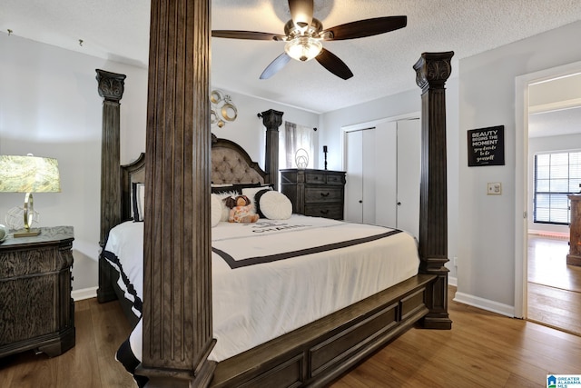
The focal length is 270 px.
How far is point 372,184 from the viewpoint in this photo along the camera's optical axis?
4176 millimetres

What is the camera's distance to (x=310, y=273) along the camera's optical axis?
1.47 meters

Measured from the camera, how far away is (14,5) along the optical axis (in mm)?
2004

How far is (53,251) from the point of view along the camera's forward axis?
6.01 ft

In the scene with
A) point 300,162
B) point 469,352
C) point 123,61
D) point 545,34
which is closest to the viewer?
point 469,352

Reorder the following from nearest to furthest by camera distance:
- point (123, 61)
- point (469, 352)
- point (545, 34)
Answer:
point (469, 352), point (545, 34), point (123, 61)

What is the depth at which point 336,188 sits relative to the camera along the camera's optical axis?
14.1 feet

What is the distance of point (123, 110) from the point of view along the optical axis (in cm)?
293

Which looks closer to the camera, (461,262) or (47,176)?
(47,176)

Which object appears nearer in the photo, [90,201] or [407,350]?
[407,350]

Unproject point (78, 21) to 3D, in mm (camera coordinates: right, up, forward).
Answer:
(-1681, 1367, 2178)

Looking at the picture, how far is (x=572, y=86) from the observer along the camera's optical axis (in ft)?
10.8

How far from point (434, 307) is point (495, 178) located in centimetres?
138

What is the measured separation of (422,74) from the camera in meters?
2.22

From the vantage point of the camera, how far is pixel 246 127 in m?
3.93

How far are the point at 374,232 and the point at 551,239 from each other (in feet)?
22.3

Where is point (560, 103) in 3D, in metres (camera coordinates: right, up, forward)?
(3.38, 1.14, 3.44)

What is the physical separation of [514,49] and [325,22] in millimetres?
1797

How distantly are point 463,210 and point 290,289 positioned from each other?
232cm

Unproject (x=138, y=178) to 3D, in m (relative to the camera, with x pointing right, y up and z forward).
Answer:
(-1.62, 0.16, 2.92)

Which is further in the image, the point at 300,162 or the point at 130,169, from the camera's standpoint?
the point at 300,162

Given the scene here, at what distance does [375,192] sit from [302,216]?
4.96 ft

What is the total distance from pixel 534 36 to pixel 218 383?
3.46 metres
